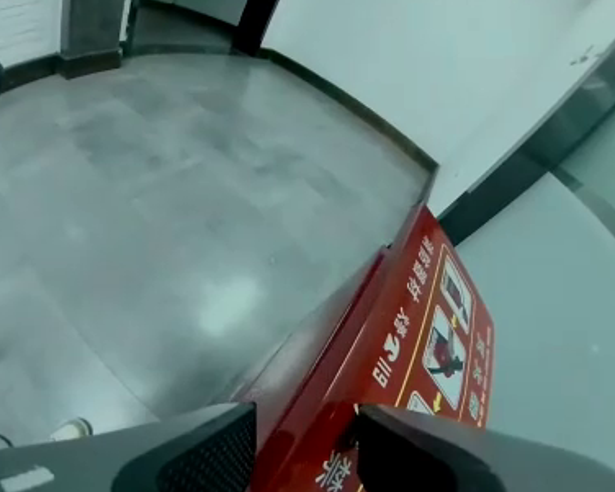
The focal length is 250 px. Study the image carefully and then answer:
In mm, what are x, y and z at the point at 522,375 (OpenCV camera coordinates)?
(314, 174, 256)

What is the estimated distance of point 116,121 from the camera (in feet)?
3.390

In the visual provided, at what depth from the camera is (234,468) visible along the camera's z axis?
0.212ft

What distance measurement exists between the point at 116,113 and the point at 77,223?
800 millimetres

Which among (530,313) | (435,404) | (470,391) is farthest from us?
(530,313)

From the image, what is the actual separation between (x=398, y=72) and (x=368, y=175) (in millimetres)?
1507

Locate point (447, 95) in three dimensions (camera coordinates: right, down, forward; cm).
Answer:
(143.1, -160.0, 221.3)

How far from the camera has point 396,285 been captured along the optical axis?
13.4cm

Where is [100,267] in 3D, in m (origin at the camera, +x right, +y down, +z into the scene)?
(-0.638, 0.046, 0.623)

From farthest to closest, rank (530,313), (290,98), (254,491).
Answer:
(290,98), (530,313), (254,491)

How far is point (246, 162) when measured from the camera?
1.244m

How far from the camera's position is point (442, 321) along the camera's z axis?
0.148m

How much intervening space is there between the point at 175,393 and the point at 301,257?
2.224 feet

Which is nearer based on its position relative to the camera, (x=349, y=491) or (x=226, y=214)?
(x=349, y=491)

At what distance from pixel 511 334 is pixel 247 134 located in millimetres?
1530

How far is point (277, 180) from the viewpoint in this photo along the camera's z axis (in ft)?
4.135

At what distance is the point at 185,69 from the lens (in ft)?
5.681

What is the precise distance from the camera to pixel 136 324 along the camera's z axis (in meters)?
0.583

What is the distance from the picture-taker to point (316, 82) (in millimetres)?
2733

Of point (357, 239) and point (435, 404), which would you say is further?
point (357, 239)

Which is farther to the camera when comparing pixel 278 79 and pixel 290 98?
pixel 278 79

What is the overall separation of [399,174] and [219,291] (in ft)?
6.481

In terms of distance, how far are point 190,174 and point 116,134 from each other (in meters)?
0.461
